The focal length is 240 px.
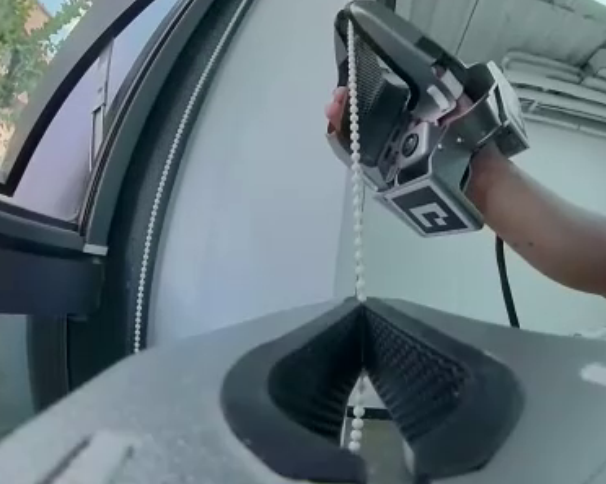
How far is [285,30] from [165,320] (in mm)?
453

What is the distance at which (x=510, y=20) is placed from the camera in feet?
2.77

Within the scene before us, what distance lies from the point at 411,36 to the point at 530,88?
2.15 meters

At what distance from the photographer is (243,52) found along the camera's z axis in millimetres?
320

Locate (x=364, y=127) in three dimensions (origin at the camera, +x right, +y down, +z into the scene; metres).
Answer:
(0.046, -0.088, 0.172)

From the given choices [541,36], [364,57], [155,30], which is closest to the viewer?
[364,57]

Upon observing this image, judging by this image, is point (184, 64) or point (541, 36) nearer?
point (184, 64)

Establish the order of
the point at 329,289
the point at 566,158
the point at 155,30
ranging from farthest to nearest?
the point at 566,158, the point at 155,30, the point at 329,289

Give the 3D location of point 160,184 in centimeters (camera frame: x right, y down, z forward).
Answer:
(-18.7, -6.6, 30.2)

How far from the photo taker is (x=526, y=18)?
2.531ft

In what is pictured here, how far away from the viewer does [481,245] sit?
1.52 metres

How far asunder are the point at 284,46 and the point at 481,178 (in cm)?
33.9

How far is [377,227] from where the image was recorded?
1.71m

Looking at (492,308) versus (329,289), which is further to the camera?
(492,308)

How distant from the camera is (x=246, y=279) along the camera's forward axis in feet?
0.92

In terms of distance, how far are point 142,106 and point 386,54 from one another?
0.31 m

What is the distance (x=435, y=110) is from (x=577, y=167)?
8.429ft

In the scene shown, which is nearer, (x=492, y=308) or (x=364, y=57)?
(x=364, y=57)

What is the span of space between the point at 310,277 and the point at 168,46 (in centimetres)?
36.7

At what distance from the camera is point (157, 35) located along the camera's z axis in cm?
28.6

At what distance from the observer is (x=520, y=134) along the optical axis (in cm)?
13.2

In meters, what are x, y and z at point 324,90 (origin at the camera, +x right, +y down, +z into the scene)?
(0.023, -0.195, 0.278)

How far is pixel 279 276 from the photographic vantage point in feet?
0.89
